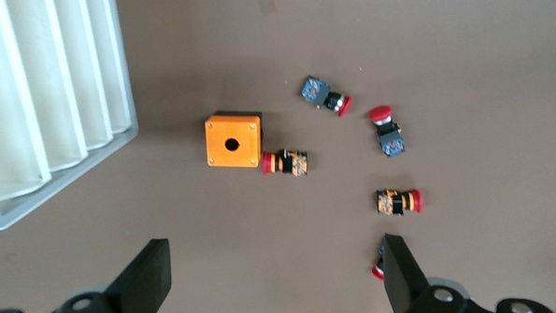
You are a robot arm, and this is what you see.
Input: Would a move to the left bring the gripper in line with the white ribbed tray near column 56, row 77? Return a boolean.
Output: true
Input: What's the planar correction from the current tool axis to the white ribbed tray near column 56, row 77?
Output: 28.9 cm left; 7.6 cm up
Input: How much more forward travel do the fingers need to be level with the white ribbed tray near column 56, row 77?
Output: about 28.0 cm
